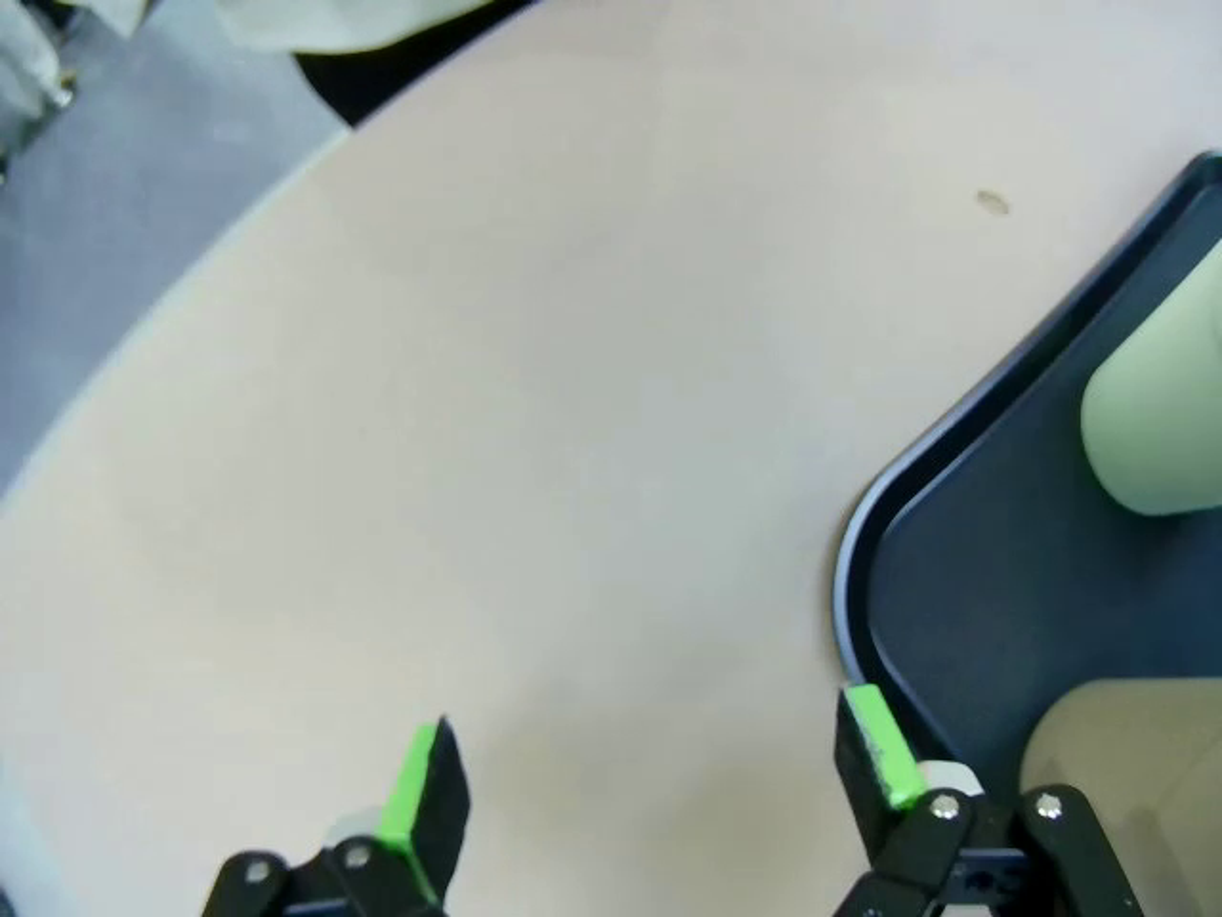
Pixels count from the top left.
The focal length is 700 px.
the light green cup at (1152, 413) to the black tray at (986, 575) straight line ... 3.3 in
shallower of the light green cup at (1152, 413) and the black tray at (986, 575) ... The light green cup
